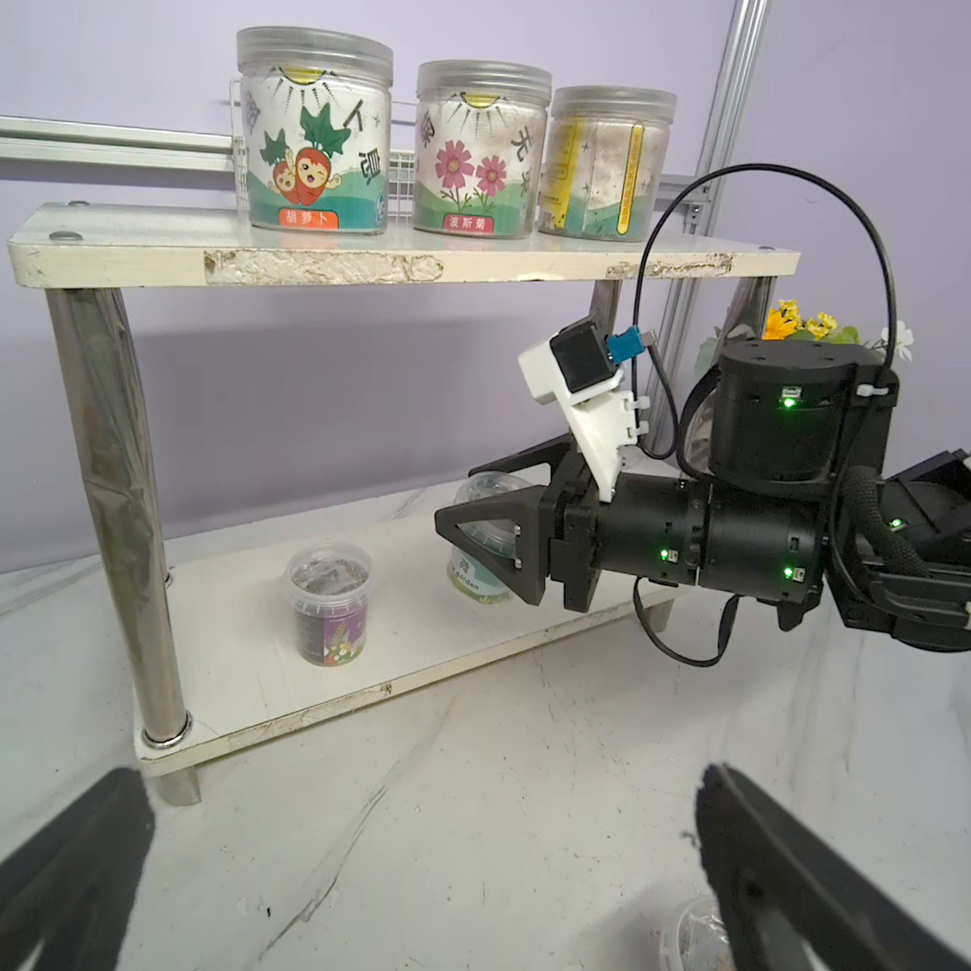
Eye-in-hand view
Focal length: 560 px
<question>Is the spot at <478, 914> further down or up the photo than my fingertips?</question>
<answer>Down.</answer>
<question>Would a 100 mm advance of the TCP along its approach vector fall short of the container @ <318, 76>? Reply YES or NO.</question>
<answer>YES.</answer>
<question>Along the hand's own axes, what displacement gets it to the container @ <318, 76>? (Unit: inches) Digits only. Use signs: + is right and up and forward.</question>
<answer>[-2.2, 5.1, 10.6]</answer>
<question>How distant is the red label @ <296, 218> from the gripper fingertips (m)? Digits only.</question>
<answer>0.287</answer>
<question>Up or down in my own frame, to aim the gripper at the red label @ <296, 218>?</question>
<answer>up</answer>
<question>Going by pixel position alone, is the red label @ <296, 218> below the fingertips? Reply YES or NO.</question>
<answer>NO.</answer>
